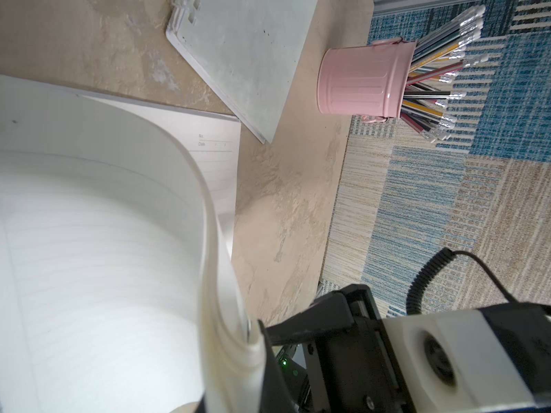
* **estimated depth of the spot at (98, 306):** 12.6 centimetres
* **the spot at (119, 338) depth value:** 13.9 centimetres
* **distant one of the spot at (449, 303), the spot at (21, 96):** the spot at (449, 303)
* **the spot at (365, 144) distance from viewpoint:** 65.4 centimetres
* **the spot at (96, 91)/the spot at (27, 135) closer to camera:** the spot at (27, 135)
